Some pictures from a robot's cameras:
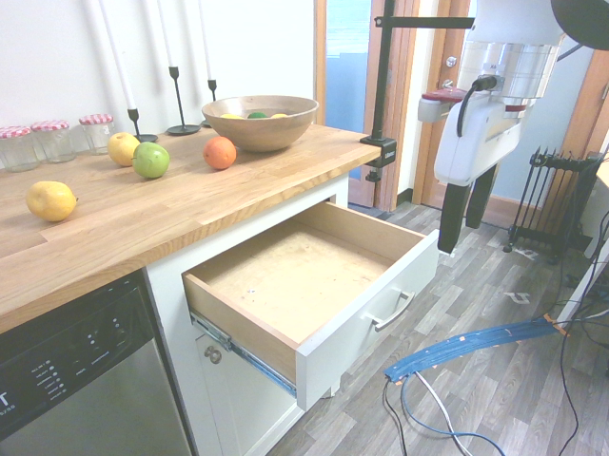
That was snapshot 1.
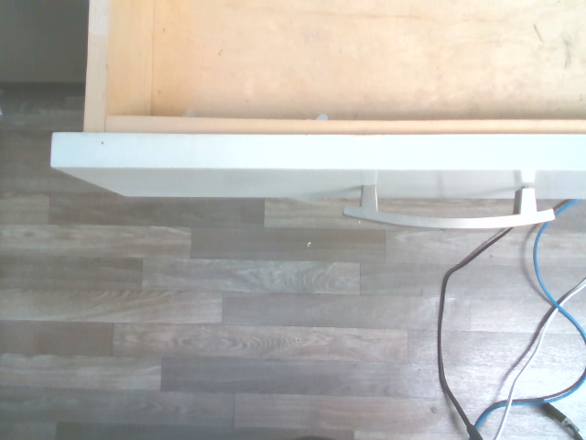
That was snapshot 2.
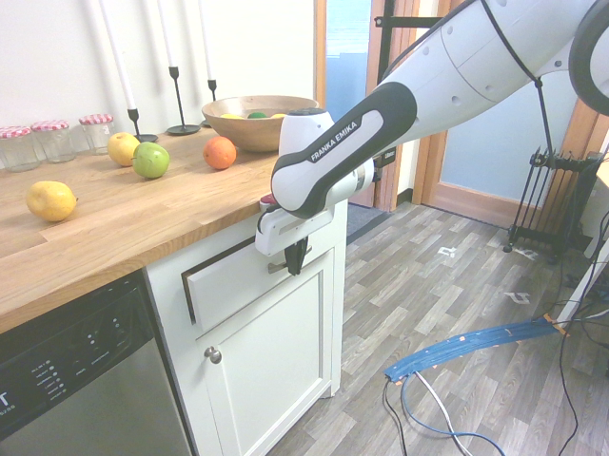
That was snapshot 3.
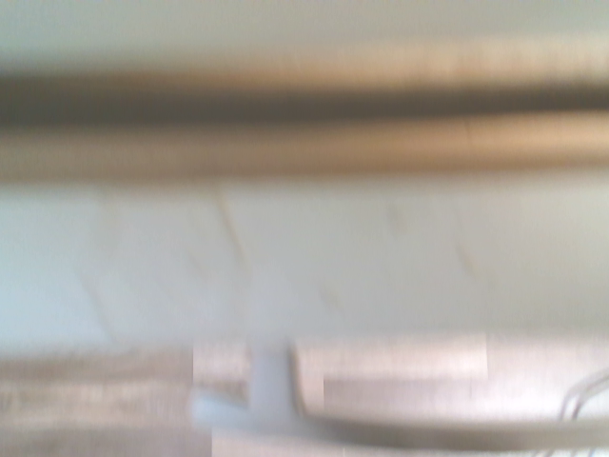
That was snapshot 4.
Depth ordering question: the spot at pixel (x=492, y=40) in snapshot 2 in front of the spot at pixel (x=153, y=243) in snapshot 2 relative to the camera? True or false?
true
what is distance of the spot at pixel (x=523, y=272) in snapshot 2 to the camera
110.7 cm
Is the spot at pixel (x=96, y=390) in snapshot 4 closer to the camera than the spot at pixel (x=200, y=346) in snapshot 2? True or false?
true
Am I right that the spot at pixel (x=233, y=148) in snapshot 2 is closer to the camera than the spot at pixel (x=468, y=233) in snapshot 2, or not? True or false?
true
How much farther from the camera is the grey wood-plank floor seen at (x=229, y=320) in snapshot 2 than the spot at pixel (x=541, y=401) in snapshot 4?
26.1 cm
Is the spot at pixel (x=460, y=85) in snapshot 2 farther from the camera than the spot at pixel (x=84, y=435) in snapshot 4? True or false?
false
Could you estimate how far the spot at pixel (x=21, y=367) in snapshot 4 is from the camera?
88.1 cm
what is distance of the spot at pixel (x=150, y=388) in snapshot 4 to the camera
87.5 cm
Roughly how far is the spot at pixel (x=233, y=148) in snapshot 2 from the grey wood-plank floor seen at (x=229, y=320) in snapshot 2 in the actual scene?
86.9 cm
